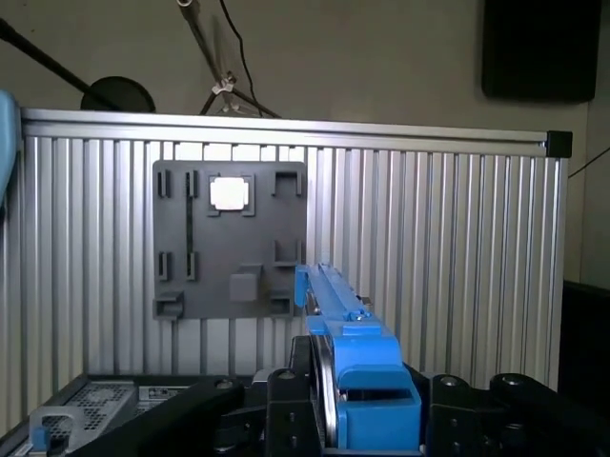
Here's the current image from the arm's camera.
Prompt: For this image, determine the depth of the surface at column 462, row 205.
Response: 55.0cm

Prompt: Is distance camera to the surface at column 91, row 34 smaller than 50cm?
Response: no

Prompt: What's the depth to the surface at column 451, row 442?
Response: 7.4cm

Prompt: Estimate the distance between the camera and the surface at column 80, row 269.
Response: 50.5cm

